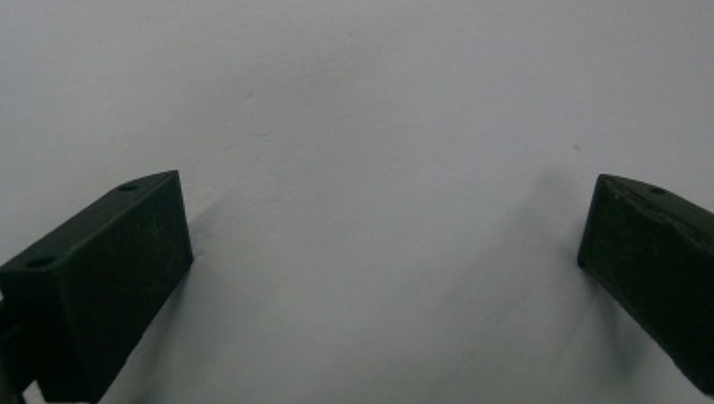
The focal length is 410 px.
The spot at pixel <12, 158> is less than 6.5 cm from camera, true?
no
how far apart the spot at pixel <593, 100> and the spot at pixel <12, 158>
About 16 cm apart.
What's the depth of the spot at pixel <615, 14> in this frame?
Maybe 13 cm.
